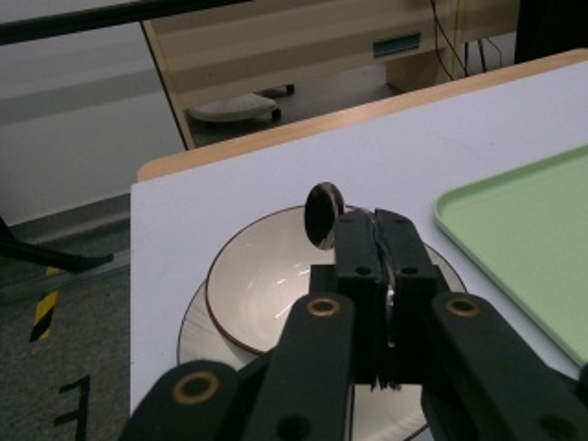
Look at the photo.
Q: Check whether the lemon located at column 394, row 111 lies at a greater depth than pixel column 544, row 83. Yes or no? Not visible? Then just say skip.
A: skip
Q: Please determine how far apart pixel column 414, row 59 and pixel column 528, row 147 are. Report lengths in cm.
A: 161.1
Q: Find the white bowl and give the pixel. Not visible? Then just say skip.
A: column 256, row 276
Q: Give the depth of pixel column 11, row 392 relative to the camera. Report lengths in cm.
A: 102.9
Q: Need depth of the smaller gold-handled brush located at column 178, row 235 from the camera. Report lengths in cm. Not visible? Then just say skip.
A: skip
